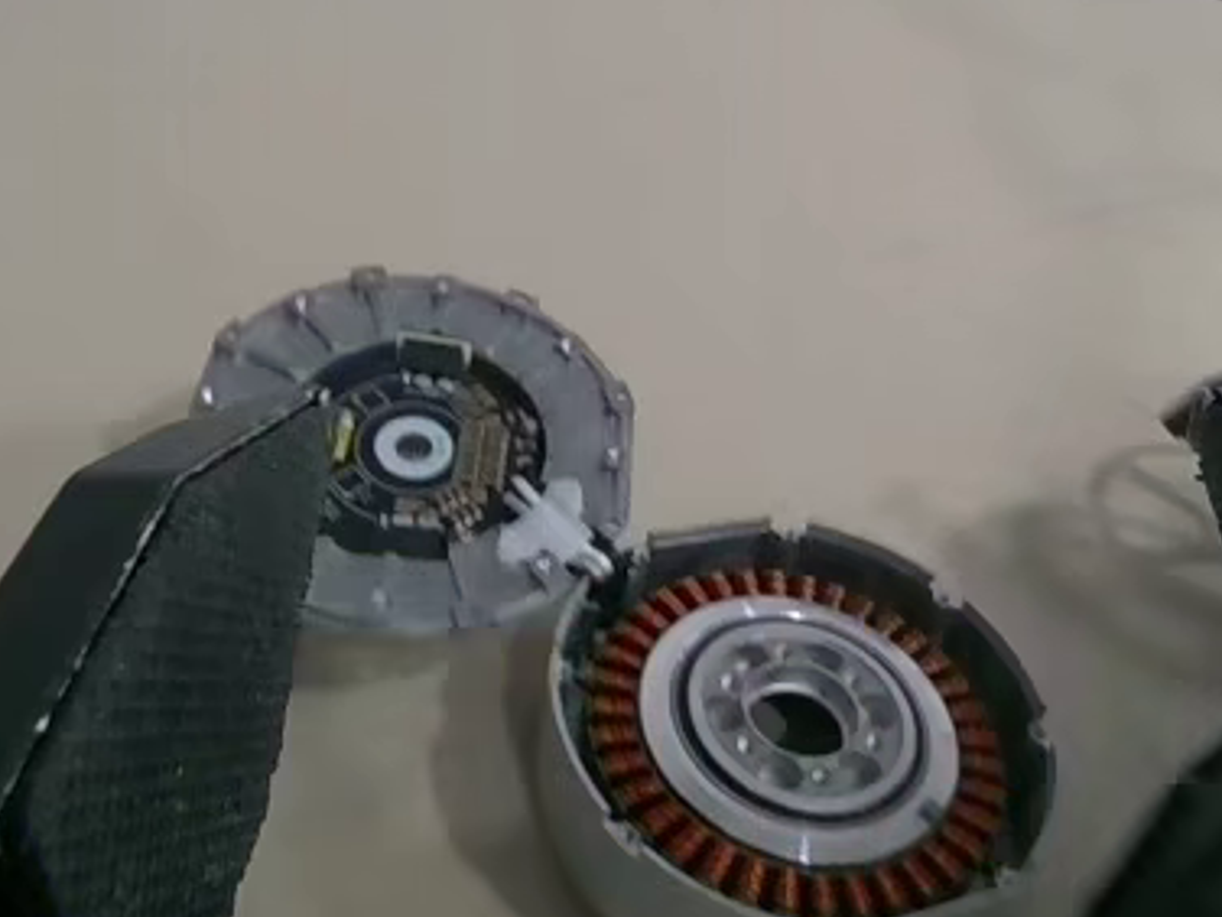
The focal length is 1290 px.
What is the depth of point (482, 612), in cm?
19.6
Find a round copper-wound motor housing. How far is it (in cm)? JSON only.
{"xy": [797, 762], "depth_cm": 19.3}
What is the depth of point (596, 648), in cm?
20.8
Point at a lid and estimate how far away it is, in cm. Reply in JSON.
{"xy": [479, 421], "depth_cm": 22.9}
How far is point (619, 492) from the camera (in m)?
0.219
